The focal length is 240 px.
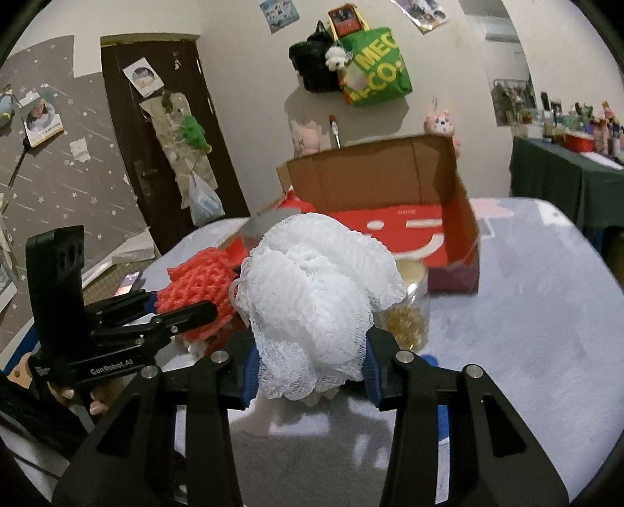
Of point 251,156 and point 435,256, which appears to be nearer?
point 435,256

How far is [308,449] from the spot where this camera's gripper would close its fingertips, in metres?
0.110

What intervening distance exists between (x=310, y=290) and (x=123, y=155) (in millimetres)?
1402

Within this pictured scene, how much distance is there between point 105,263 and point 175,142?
0.809m

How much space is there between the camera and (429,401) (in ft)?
0.166

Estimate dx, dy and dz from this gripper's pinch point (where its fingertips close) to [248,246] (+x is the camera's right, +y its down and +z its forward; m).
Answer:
(-0.049, -0.039, 0.057)

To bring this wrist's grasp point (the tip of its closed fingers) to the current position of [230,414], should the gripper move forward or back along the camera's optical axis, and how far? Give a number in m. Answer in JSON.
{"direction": "forward", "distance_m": 0.042}

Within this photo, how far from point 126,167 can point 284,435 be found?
1.373 metres

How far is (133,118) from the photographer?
3.079 feet

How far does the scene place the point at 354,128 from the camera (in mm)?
1203

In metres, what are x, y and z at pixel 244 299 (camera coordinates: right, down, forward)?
(-0.026, 0.020, 0.092)

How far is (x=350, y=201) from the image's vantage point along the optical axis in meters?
0.501

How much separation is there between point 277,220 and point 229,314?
8.7cm

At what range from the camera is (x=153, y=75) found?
975mm

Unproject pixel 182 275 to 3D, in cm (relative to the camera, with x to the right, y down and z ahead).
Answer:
(-10.5, 2.2, 17.8)

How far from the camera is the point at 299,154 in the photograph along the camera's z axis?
1355mm

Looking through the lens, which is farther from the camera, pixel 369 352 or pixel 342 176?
pixel 342 176

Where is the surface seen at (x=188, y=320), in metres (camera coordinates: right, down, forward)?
(-0.087, 0.051, 0.152)

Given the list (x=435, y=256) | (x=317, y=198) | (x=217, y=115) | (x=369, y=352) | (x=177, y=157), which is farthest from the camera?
(x=217, y=115)

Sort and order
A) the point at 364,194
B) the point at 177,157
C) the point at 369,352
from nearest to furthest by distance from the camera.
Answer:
1. the point at 369,352
2. the point at 364,194
3. the point at 177,157

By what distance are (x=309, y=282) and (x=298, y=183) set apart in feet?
1.563

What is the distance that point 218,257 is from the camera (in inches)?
7.29

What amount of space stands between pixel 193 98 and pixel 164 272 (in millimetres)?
1414

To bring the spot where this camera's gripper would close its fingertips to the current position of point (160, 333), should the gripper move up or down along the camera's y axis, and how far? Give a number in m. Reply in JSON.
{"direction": "down", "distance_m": 0.020}

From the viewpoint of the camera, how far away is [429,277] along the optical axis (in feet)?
0.716

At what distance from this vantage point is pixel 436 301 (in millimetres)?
224
